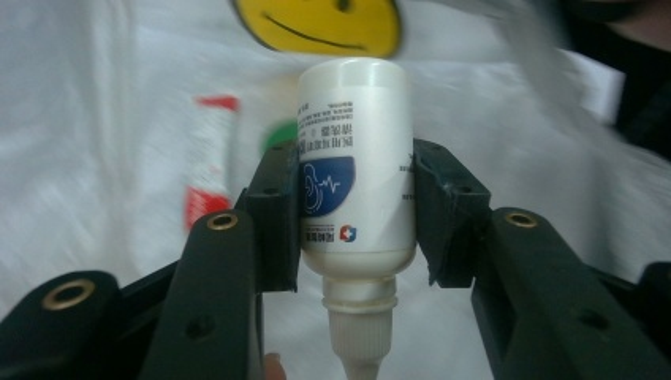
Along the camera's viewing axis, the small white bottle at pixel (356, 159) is 9.3cm out.
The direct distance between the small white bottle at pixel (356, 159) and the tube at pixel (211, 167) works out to 14.1cm.
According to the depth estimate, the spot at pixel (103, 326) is 5.5cm from the camera.
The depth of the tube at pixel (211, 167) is 20.9cm.
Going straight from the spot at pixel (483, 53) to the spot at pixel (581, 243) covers 18.6cm.
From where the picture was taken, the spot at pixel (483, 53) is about 31.4cm away.
